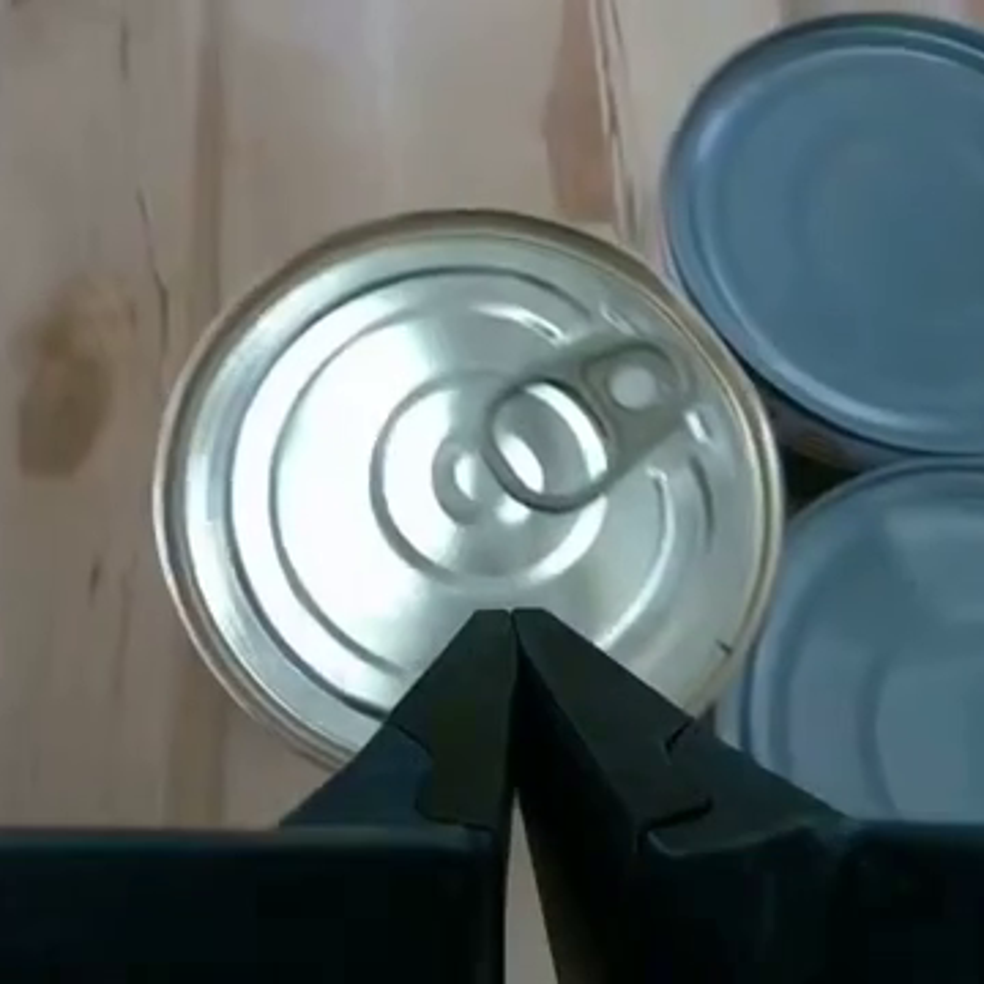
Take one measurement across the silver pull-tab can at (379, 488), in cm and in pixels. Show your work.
Physical span ≈ 8.2 cm
Opposite edges: (157, 523), (767, 429)
Span in pixels = √((767 - 157)² + (523 - 429)²) = 617 px
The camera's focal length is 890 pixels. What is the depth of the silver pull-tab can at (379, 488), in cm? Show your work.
Distance = focal length · physical span / span in pixels = 890 · 8.2 / 617 = 11.8 cm
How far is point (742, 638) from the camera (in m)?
0.11
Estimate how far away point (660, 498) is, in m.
0.12
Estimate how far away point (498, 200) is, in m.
0.18
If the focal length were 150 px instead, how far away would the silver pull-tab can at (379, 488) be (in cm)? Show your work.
Distance = focal length · physical span / span in pixels = 150 · 8.2 / 617 = 2.0 cm
